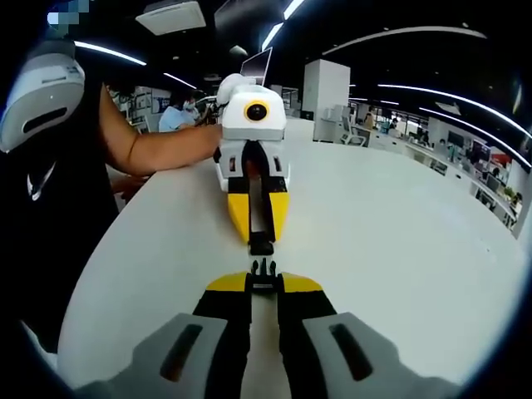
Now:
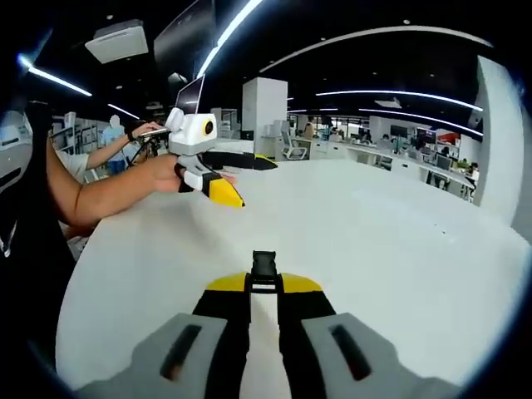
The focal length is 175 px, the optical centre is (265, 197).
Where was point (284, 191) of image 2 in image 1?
[350, 172]
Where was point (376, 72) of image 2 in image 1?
[437, 72]
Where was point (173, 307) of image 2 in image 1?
[229, 269]
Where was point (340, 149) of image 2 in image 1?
[398, 145]
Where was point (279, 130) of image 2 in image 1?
[340, 115]
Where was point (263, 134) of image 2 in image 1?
[324, 116]
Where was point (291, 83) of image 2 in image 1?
[354, 70]
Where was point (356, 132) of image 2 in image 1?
[414, 131]
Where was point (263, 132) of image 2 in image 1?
[324, 115]
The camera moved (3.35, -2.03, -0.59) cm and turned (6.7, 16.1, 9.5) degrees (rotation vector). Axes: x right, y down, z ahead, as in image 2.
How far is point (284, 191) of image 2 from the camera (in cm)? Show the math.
Match in image 1: (350, 172)
Lens distortion: too large to triangulate
Depth ≈ 43.6 cm
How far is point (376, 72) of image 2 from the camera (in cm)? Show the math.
Match in image 1: (437, 72)
Lens distortion: too large to triangulate
Depth ≈ 259.4 cm
